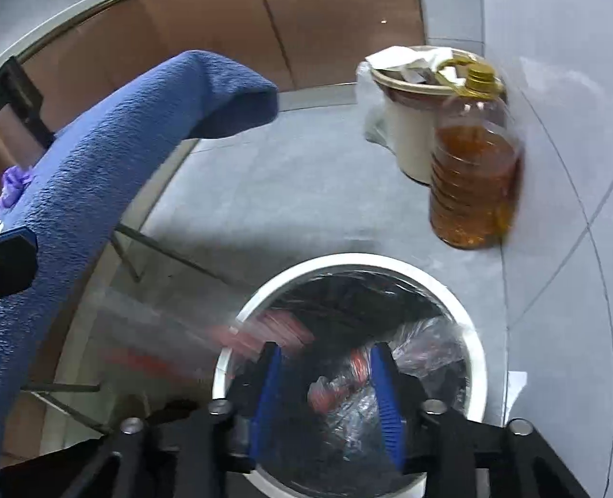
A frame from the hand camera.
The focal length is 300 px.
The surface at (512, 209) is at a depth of 17 inches.
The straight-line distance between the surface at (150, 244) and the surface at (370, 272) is 19 inches.
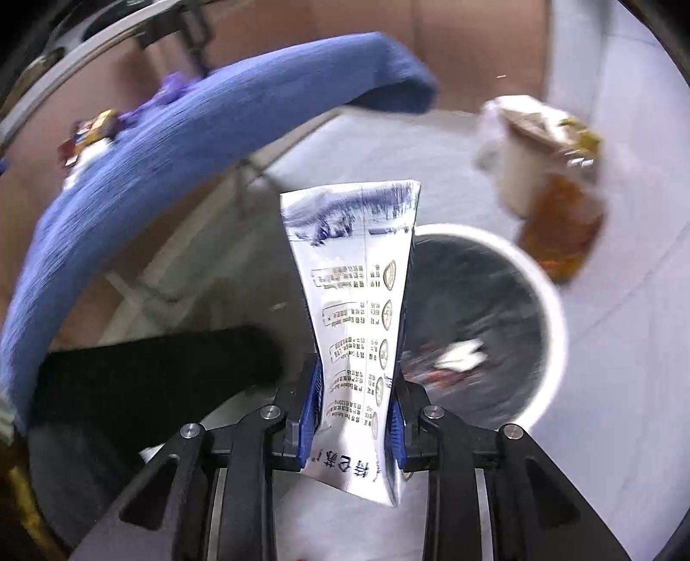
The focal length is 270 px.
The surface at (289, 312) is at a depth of 24 inches.
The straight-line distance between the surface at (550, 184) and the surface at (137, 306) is 48 inches.
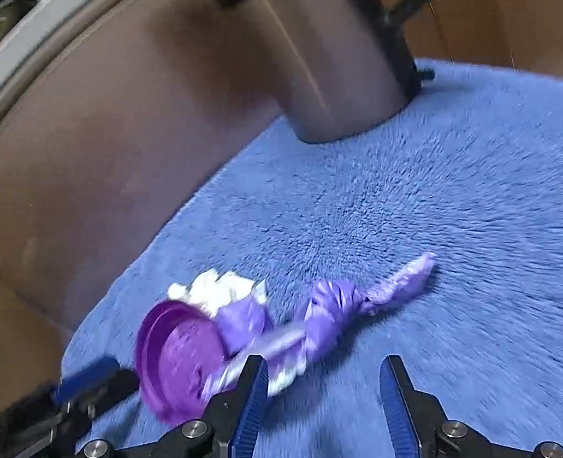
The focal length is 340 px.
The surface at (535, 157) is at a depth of 7 inches.
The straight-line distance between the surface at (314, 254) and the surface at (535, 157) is 7 inches.
